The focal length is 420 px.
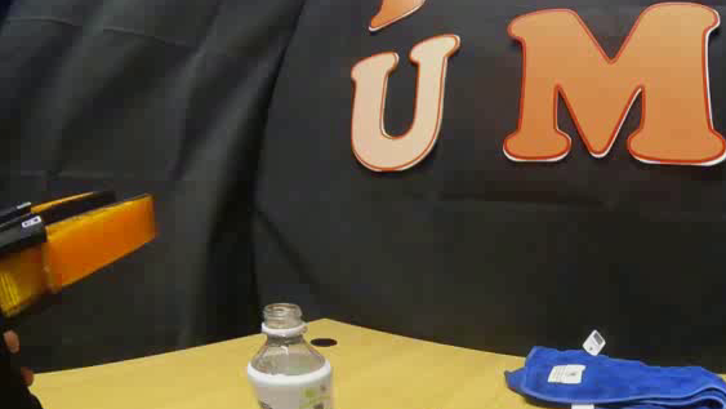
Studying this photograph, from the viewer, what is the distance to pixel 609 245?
21.74 inches

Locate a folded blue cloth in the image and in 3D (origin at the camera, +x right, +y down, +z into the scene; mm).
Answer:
(620, 387), at (319, 279, 414)

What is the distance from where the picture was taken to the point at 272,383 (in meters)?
0.240

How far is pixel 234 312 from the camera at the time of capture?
44.23 inches

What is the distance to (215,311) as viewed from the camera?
42.40 inches

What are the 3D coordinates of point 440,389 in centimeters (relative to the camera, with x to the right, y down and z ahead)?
(9.6, 31.0, 55.7)

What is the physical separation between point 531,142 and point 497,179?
0.099 m

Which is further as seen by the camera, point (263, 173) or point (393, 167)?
point (263, 173)

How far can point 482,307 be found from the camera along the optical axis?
716mm

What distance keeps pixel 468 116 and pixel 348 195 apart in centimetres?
36.6

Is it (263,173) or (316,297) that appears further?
(263,173)

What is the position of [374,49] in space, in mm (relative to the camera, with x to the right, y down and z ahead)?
(-3, -445, 1011)

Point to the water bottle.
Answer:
[292, 403]

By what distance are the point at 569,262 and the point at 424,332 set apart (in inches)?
13.73

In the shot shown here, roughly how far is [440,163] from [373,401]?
0.508 meters

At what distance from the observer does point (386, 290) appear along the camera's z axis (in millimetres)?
880

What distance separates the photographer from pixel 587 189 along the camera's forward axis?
22.85 inches

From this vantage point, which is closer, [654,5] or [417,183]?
[654,5]

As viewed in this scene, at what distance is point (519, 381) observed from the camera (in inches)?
20.70
